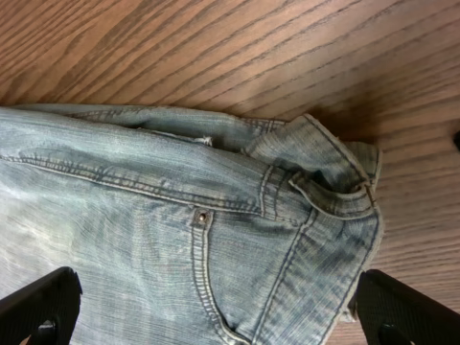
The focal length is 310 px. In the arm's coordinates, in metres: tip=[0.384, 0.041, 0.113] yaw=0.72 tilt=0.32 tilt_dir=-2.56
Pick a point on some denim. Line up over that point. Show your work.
Denim: at (204, 210)
Spot straight below the gripper: (273, 168)
Offset right in the image ~ -0.042 m
Offset up in the image ~ -0.035 m
Image right, in the arm's axes = (cos(yaw), sin(yaw)) = (cos(0.72), sin(0.72)) = (0.752, 0.659)
Image up, in the arm's axes = (-sin(yaw), cos(yaw)) = (-0.659, 0.752)
Move = offset right * image right + offset up * image up = -0.042 * (0.752, 0.659) + (-0.035) * (-0.659, 0.752) = (-0.009, -0.054) m
Target = tip + move = (0.384, 0.041) + (-0.009, -0.054) = (0.375, -0.013) m
Length of the move = sqrt((-0.009)**2 + (-0.054)**2) = 0.055 m
Lined up already (within 0.02 m)? 0.055 >= 0.02, so no
